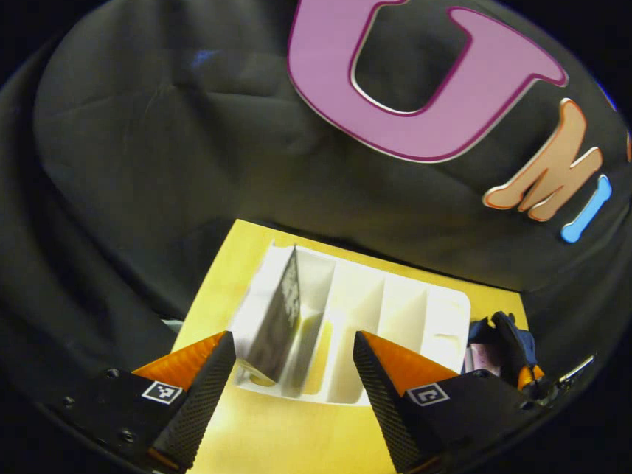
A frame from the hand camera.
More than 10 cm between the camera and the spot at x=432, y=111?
yes
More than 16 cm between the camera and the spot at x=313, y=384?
yes
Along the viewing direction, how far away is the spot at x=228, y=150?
35.9 cm
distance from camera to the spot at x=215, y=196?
44.8 cm
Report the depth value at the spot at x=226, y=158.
37.3 cm
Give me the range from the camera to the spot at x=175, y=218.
43.2 cm
